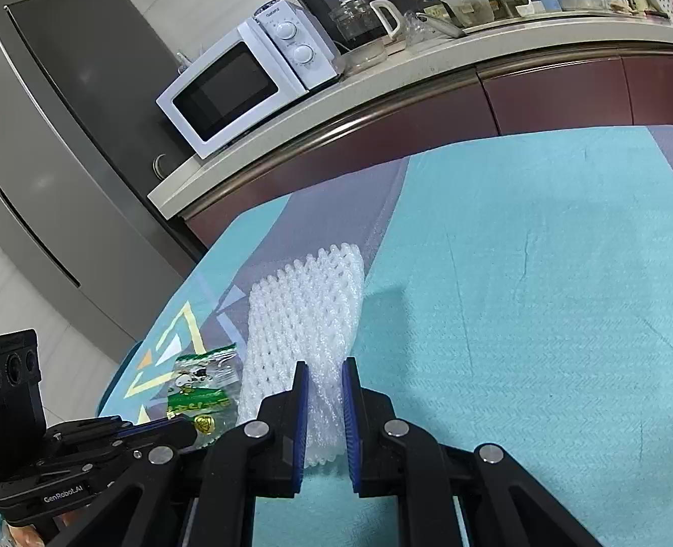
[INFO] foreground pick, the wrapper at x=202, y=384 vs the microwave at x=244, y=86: the wrapper
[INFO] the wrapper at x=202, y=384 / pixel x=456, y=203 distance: 22 centimeters
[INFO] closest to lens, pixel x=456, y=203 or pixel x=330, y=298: pixel x=330, y=298
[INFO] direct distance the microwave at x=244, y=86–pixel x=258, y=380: 74 centimeters
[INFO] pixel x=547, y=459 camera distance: 8 centimeters
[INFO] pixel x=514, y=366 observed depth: 12 centimeters
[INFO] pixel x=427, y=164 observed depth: 27 centimeters
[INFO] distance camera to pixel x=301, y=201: 37 centimeters
